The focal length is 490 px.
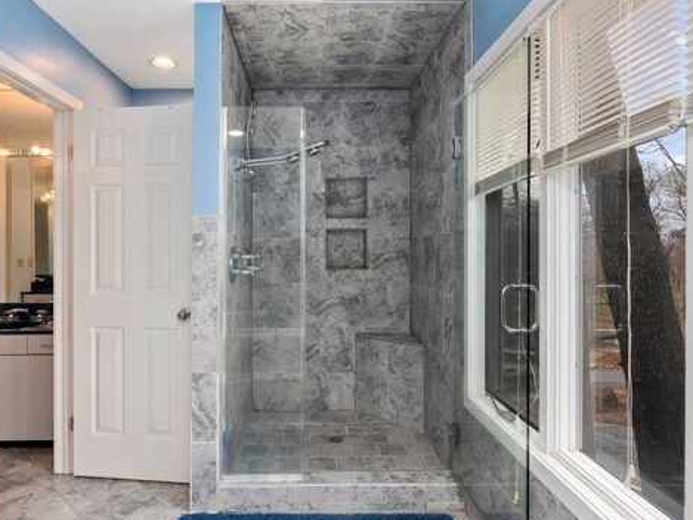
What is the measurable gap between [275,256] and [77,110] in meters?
1.46

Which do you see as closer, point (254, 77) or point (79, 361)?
point (79, 361)

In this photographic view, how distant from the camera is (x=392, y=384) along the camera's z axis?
344cm

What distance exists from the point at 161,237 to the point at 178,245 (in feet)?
0.36

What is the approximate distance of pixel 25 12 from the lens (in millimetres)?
2347

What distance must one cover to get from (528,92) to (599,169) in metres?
0.38

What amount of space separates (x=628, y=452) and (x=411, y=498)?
1334mm

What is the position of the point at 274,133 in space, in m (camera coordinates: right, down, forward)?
(-0.40, -0.69, 2.65)

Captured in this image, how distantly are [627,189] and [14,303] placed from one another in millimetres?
4134

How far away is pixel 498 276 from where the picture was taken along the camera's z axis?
2.05 meters

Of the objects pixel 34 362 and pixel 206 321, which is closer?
pixel 206 321

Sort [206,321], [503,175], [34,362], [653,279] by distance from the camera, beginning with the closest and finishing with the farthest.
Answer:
[653,279], [503,175], [206,321], [34,362]

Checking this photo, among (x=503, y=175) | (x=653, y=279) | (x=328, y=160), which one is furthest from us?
(x=328, y=160)

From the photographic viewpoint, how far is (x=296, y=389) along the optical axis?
2746 mm

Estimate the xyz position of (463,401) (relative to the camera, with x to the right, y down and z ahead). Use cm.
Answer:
(58, 70, 242)

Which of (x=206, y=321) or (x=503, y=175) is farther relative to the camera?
(x=206, y=321)

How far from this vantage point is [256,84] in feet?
12.1

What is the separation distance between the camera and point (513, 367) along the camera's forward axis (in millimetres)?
1934

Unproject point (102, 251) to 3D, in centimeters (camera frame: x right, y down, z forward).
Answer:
(-142, -5, 279)

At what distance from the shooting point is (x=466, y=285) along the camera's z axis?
2.35 meters

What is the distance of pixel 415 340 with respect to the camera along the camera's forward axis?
11.4 ft

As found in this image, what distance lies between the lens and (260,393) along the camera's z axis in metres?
2.77

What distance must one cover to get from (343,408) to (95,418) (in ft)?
5.64
